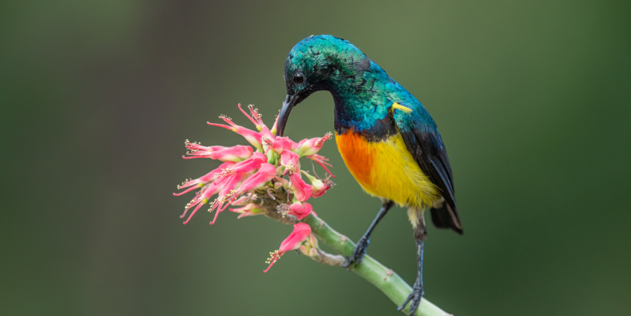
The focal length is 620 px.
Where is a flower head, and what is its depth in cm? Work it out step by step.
Position in the image: (257, 177)
Edge pixels: (185, 157), (330, 187)
Apparent size = sqrt((330 - 185)**2 + (187 - 157)**2) = 148 px
Actual size ~ 5.4 cm
Distance from the camera = focal length * actual size / apparent size = 620 * 5.4 / 148 = 22.6 cm
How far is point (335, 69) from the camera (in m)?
0.268
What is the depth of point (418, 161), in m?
0.287
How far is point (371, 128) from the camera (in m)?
0.273
